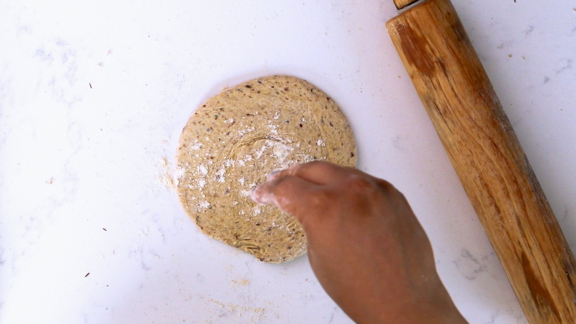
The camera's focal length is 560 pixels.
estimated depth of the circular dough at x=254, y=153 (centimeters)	46
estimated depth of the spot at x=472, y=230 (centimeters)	49
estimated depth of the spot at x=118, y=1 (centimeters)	49
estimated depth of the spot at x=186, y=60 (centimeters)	49
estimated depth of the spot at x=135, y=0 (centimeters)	49
